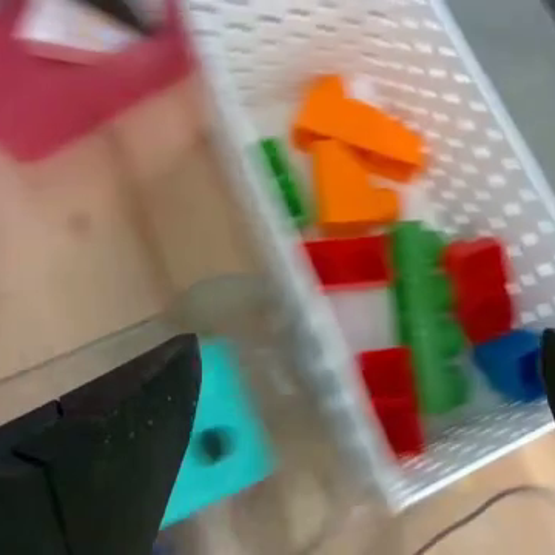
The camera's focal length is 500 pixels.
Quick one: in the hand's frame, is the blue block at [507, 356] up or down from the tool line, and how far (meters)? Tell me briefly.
Move 0.097 m down.
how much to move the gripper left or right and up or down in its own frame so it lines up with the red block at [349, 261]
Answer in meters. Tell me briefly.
It's 0.002 m to the left and 0.051 m down.
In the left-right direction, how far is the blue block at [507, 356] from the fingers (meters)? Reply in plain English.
Roughly 0.093 m to the right for the blue block at [507, 356].
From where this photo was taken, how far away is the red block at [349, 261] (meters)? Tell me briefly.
It's about 0.328 m away.
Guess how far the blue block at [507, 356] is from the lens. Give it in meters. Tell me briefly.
0.304 m from the camera.
